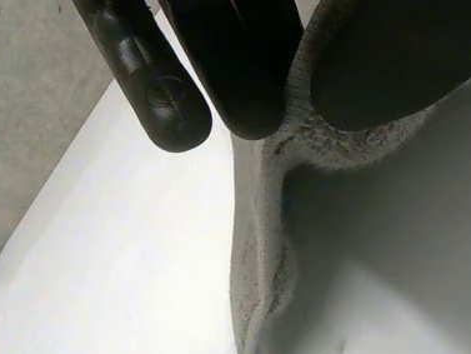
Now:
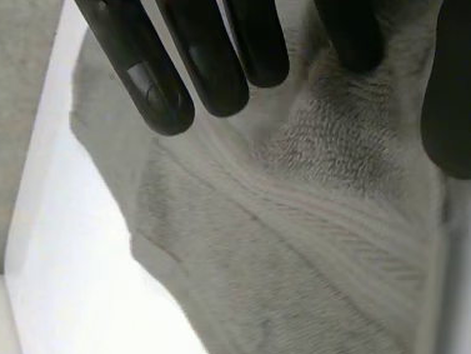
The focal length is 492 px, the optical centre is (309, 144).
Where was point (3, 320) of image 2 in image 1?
out of view
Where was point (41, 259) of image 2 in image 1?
[30, 281]
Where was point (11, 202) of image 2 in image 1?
[23, 210]
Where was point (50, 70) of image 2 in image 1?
[104, 98]
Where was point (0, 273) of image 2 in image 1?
out of view
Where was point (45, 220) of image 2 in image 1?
[48, 242]
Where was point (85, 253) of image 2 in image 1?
[75, 293]
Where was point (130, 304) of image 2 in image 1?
out of view
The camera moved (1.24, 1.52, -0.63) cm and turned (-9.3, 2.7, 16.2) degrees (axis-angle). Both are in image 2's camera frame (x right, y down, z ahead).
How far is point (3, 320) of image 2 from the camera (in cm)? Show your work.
Match in image 1: out of view, so can't triangulate
Depth by eye ≈ 56.0 cm
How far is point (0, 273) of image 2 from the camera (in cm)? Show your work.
Match in image 1: out of view, so can't triangulate
Depth by eye ≈ 67.3 cm
